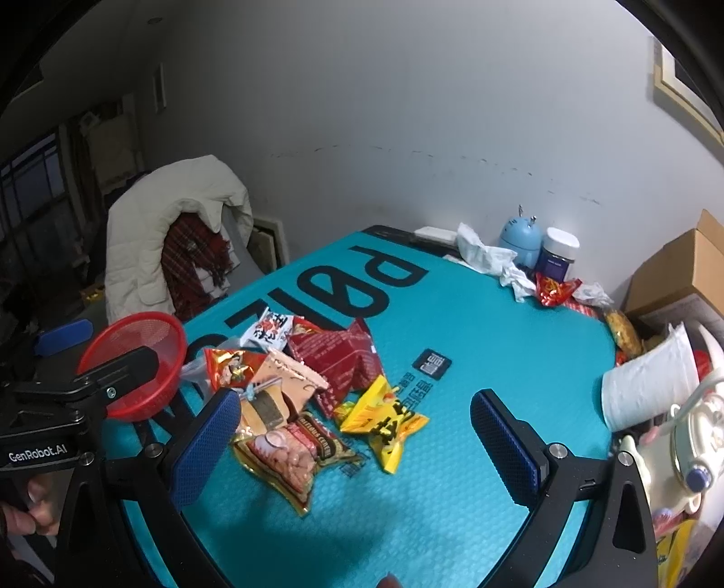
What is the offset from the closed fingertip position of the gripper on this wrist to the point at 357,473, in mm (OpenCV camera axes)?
(0, 112, 94)

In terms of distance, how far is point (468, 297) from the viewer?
0.413 m

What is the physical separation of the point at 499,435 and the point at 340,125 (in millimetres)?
733

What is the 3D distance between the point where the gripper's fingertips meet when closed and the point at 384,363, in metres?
0.201

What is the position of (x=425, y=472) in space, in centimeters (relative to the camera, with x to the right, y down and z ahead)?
(6.3, 14.9, 21.9)

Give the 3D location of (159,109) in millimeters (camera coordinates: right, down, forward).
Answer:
(-1439, -1462, 1240)

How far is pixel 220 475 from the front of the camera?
21.6 centimetres

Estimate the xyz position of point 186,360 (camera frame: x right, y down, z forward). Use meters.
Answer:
(-0.237, 0.070, 0.333)

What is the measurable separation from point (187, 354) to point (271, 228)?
76.5 centimetres

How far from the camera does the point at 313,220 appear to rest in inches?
33.54

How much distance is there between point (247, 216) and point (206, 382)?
77.6 cm

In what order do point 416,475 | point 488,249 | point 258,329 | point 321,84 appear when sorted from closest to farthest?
point 416,475
point 258,329
point 488,249
point 321,84

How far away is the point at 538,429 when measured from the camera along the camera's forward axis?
9.03 inches

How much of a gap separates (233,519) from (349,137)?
2.483 feet

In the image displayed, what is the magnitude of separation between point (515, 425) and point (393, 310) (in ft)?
1.077

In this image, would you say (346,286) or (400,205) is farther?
(400,205)

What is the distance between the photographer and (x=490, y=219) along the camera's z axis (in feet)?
1.639

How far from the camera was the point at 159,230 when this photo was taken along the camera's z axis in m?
0.654

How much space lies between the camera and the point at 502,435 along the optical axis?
76 mm

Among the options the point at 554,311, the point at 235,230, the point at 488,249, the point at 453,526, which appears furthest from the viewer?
the point at 235,230

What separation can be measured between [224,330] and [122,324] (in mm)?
166

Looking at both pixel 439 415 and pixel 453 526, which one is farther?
pixel 439 415

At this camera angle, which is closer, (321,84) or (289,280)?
(289,280)

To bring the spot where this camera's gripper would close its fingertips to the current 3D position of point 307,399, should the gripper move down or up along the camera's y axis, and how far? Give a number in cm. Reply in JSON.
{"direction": "down", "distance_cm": 4.5}

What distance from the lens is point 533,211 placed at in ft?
1.404

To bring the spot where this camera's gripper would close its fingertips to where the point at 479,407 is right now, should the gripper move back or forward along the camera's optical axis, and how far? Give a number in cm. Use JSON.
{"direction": "back", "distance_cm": 3.4}

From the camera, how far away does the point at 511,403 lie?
0.862 feet
